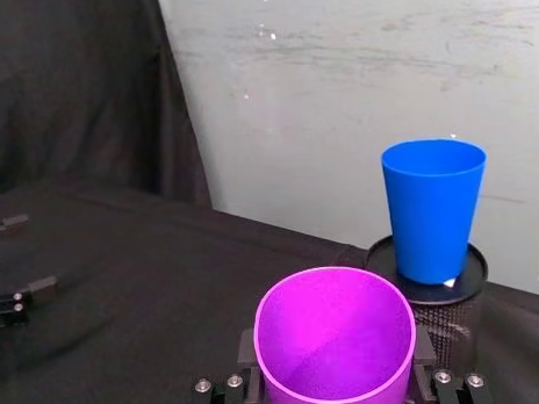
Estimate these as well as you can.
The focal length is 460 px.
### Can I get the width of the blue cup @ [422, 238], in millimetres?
51

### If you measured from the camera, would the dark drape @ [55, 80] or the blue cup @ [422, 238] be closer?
blue cup

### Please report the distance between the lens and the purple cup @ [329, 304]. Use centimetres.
17.0

